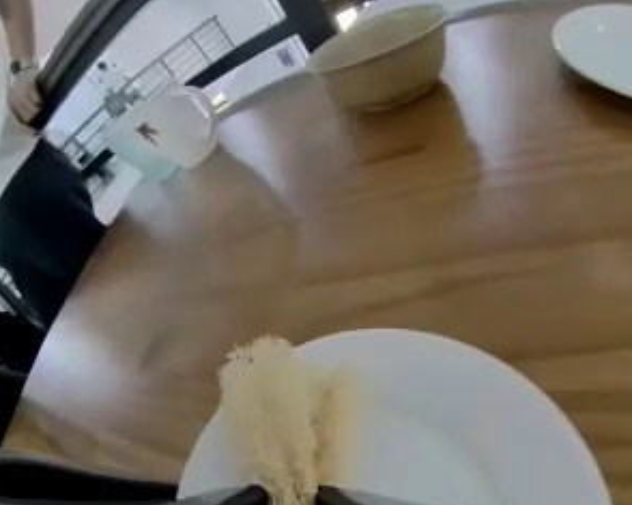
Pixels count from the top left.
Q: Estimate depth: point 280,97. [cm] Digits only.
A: 40.0
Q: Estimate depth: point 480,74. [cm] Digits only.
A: 22.9
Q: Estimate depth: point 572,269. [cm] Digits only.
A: 10.9
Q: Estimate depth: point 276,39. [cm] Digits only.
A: 48.3
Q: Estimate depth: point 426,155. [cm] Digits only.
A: 19.3
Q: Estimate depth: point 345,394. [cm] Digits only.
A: 11.5
